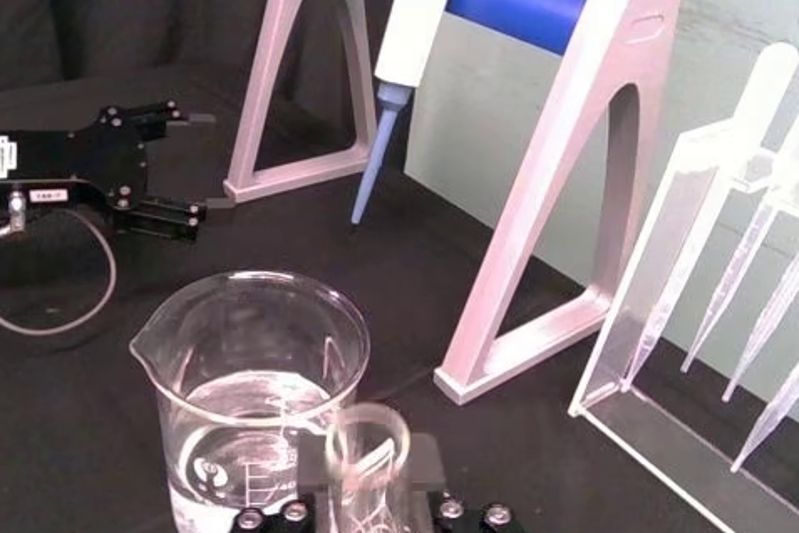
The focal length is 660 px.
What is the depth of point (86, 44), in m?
0.808
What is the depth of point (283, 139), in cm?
70.3
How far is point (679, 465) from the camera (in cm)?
37.9
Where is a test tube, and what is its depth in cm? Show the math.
Location: (364, 518)
Endpoints: (331, 498), (407, 496)
Apparent span = √((407 - 331)² + (498 - 496)²) = 76 px
True span ≈ 1.6 cm
Distance = focal length · true span / apparent span = 660 · 1.6 / 76 = 13.9 cm
